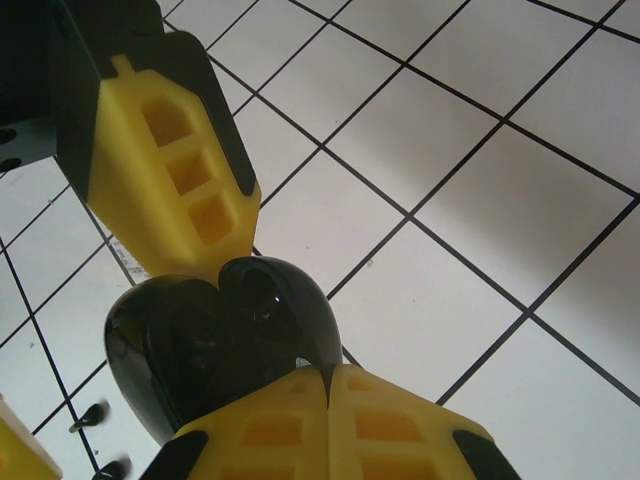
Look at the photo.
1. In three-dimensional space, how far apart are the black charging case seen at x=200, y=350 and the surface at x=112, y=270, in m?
0.324 meters
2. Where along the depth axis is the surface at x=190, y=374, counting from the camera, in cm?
7.9 centimeters
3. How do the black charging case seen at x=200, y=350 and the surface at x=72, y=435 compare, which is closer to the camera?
the black charging case seen at x=200, y=350
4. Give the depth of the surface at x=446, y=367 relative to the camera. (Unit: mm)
245 millimeters
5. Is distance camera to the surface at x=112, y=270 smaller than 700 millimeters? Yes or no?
yes
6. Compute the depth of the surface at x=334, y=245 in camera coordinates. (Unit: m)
0.298 meters
